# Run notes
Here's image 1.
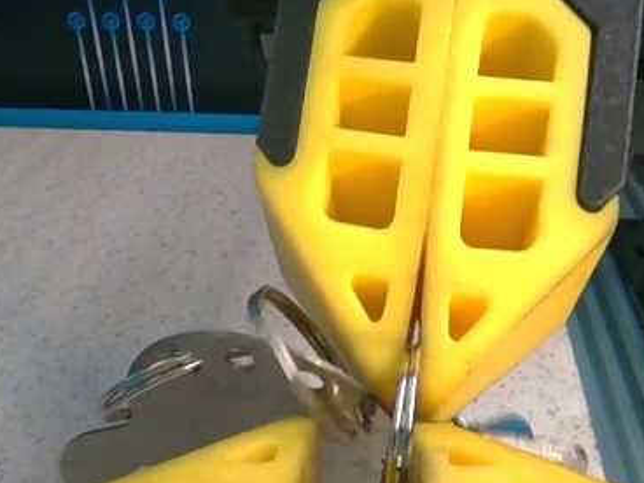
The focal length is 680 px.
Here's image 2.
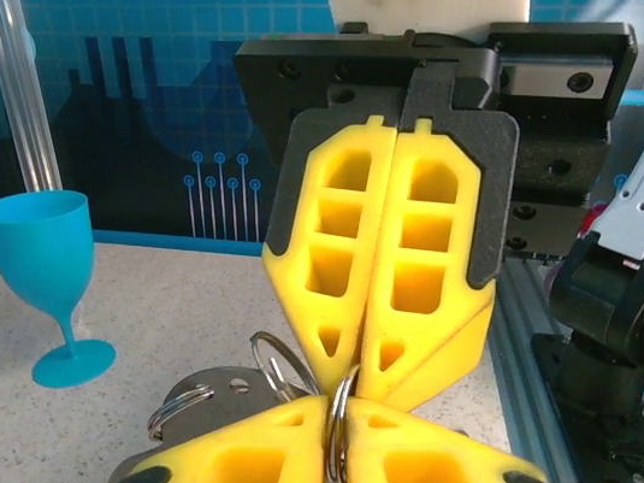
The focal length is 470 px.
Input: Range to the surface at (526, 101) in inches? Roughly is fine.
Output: around 5 inches
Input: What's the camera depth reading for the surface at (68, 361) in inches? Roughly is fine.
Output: around 18 inches
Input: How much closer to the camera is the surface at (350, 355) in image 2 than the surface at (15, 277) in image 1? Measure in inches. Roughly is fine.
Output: 15 inches
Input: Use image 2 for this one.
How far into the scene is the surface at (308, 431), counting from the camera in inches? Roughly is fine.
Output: around 3 inches
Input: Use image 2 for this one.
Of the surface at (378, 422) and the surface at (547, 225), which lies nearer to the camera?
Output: the surface at (378, 422)
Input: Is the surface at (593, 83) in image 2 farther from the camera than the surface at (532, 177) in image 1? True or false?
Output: true
